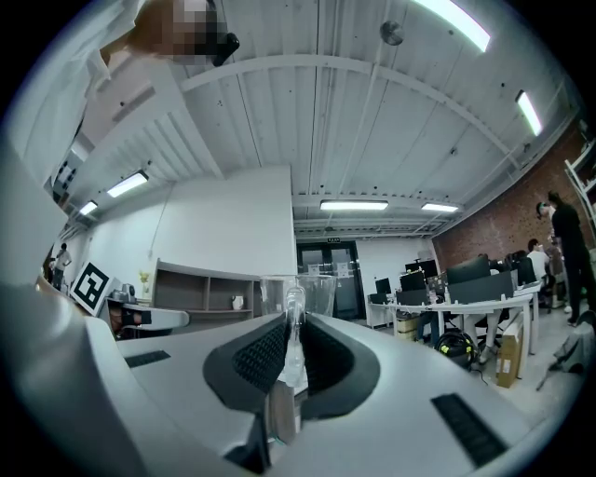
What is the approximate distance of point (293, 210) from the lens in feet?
9.751

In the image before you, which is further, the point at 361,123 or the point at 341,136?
the point at 341,136

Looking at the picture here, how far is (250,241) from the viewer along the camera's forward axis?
144.4 cm

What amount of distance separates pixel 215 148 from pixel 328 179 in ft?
5.668

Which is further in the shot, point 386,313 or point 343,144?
point 386,313

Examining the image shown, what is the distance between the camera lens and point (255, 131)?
1382 mm

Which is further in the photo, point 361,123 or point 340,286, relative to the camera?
point 340,286

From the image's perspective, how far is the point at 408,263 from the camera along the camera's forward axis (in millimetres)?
3832

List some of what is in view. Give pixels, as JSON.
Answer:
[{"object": "clear cup", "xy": [312, 293]}]

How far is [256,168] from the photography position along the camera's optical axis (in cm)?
186.6

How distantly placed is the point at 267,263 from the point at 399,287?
4.174 meters

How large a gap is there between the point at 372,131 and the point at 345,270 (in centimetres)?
347.7

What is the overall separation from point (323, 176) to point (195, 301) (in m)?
2.254

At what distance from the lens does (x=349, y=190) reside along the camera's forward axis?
2.454 meters

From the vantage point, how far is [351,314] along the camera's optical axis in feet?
11.716

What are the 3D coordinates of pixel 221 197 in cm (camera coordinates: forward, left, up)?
(167.9, 101.4, 58.0)

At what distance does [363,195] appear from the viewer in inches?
100.63

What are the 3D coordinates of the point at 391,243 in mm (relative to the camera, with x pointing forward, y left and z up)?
(4097, -3028, -53)
